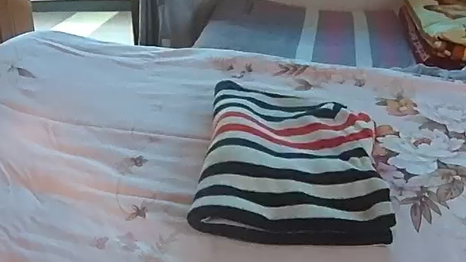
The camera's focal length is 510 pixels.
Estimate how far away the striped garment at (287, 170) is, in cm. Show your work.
Actual size ≈ 20.6 cm
Opposite edges: (207, 154), (389, 192)
Size in pixels = √((389 - 207)² + (192 - 154)²) = 186 px
Depth = focal length × actual size / size in pixels = 510 × 20.6 / 186 = 56.5 cm
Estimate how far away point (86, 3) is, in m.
3.56
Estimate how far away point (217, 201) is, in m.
0.53
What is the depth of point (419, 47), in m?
1.65
